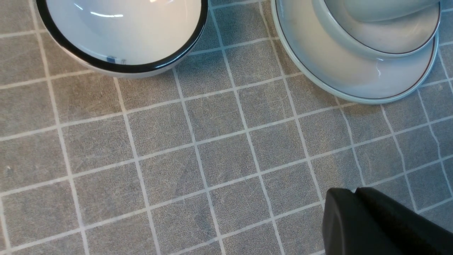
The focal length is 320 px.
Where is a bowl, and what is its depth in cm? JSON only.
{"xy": [129, 38], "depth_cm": 24.4}
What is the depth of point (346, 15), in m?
0.287
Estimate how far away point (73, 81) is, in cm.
25.3
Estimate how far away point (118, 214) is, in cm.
24.3
